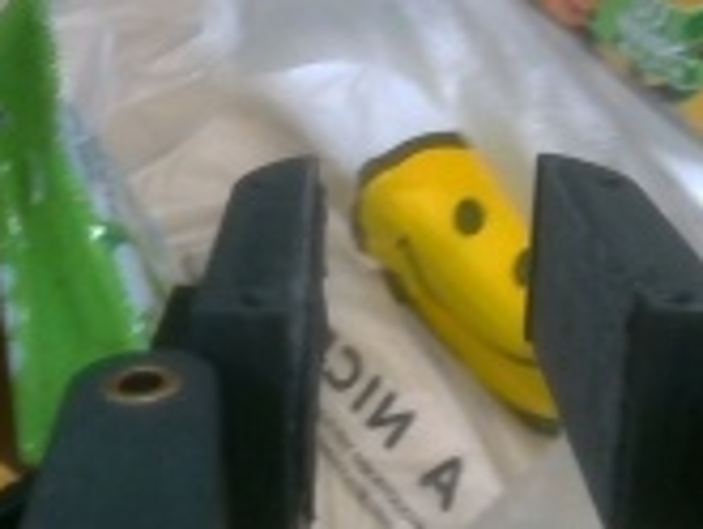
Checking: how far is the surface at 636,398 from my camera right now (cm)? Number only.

7.8

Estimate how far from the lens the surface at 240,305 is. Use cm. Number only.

7.8

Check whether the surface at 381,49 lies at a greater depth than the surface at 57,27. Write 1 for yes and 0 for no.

0

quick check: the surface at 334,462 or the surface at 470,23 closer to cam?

surface at 470,23

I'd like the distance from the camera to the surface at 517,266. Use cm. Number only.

27.5

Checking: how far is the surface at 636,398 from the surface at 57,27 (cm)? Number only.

21.8

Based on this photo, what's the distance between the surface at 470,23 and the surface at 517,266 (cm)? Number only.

11.6

